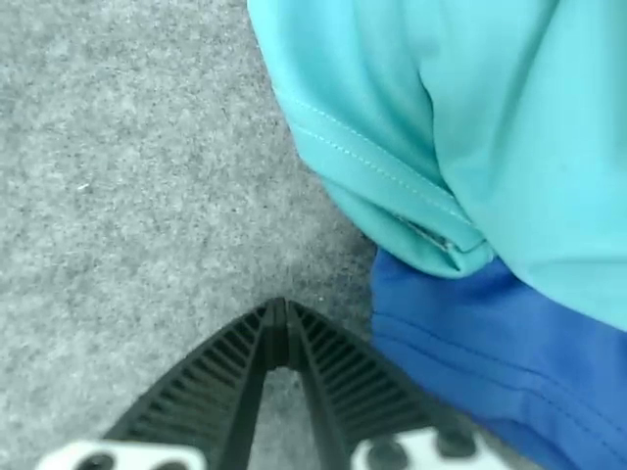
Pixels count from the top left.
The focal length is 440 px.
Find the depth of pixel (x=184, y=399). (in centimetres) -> Approximately 9.0 cm
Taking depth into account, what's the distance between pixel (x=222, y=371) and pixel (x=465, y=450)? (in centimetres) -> Approximately 5.2 cm
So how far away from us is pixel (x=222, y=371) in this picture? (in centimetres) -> Approximately 9.8 cm
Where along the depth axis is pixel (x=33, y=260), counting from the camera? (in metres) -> Approximately 0.143 m
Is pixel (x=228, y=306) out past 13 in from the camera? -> Nope
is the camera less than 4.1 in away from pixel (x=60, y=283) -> Nope
